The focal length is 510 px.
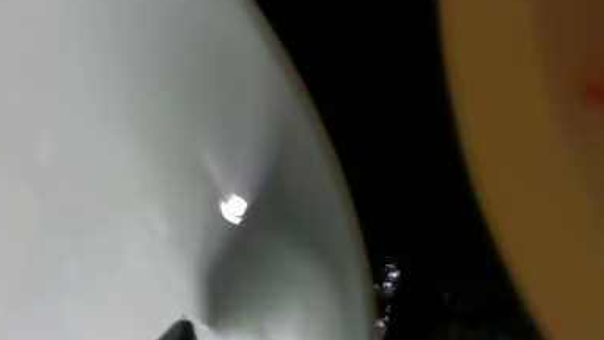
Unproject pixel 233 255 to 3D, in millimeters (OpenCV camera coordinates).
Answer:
(-14, 17, 101)

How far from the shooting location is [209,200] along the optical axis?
0.100 m

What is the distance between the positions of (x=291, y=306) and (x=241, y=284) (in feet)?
0.036

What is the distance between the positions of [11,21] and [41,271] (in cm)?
5.6

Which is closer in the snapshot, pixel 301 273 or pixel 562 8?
pixel 562 8

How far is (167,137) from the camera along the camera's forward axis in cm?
9.9

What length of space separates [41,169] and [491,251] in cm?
9.2

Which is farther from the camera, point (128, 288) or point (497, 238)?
point (128, 288)

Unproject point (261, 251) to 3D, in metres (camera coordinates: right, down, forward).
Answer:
(-0.008, 0.016, 0.099)

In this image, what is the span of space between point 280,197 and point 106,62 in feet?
0.141

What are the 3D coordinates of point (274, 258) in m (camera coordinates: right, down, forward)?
(-0.006, 0.017, 0.098)

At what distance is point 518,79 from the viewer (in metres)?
0.076

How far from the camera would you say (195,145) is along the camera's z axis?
9.8 cm

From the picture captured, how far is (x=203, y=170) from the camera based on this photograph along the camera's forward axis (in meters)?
0.099

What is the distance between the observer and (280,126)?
0.294ft

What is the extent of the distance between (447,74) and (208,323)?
69mm

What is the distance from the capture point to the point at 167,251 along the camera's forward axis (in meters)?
0.106

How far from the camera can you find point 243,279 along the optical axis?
0.334 feet

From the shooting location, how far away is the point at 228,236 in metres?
0.101

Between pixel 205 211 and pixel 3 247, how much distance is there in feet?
0.176

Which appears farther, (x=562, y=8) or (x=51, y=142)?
(x=51, y=142)
